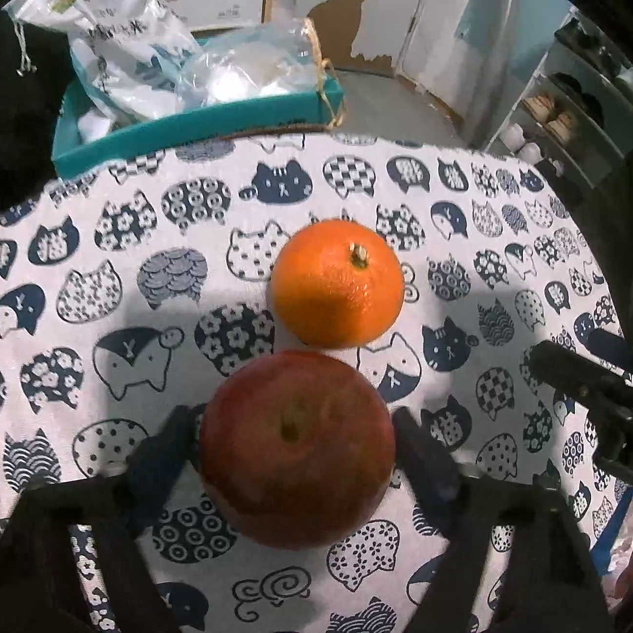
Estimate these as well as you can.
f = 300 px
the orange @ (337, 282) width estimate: 5.9 cm
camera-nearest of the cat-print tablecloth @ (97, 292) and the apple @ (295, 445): the apple
